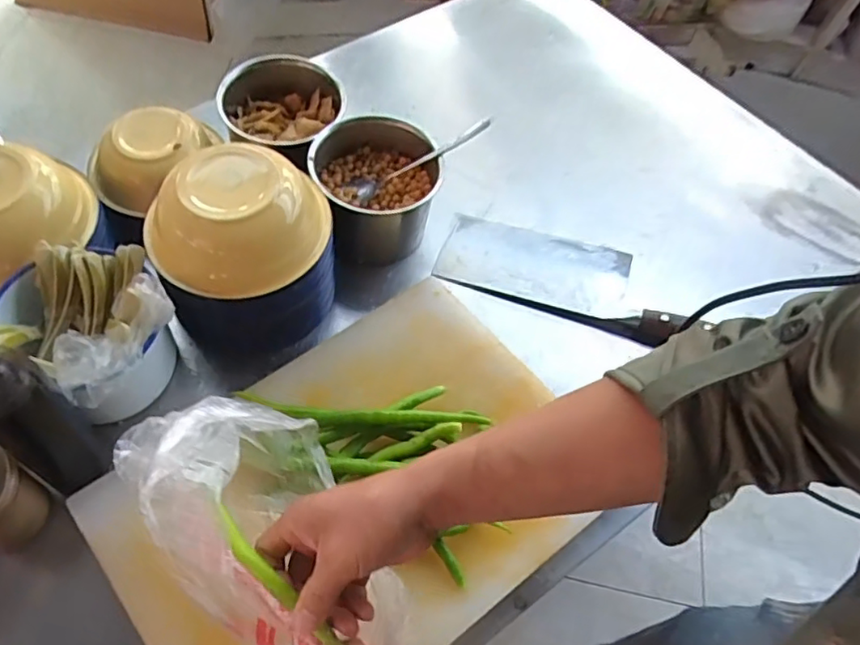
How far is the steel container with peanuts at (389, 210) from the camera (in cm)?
73.5
